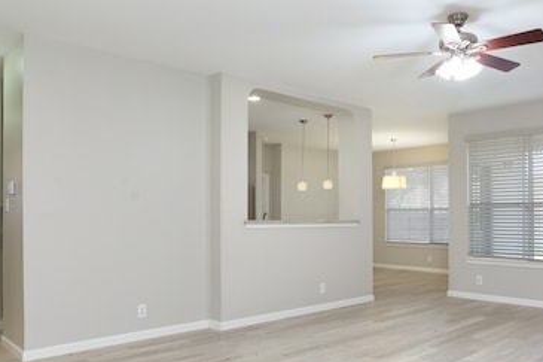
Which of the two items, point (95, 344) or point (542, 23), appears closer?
point (542, 23)

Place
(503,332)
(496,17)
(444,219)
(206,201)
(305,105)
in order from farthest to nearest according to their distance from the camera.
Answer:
(444,219), (305,105), (206,201), (503,332), (496,17)

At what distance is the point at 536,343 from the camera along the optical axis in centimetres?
399

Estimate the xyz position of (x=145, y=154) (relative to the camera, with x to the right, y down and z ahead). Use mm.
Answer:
(-1161, -237, 4909)

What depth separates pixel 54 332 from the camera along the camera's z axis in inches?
170

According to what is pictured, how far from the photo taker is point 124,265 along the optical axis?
15.4ft

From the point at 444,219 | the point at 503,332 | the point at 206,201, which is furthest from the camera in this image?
the point at 444,219

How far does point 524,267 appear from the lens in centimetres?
583

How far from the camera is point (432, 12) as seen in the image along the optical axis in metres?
3.45

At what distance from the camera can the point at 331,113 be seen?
7025mm

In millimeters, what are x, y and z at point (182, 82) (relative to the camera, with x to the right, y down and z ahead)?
(-858, -968, 5201)

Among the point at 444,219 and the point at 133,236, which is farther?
the point at 444,219

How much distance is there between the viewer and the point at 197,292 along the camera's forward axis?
16.8 feet

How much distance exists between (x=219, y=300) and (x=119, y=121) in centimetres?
195

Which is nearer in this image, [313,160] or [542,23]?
[542,23]

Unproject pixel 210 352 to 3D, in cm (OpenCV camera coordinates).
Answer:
(-51, 146, 418)

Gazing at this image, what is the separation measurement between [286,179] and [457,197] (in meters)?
4.12

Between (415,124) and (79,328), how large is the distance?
5.52m

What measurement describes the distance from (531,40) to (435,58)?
151 centimetres

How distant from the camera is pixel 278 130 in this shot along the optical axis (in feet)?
29.5

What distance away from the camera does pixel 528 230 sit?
231 inches

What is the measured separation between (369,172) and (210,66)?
2.62 metres

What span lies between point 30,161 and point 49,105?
496mm
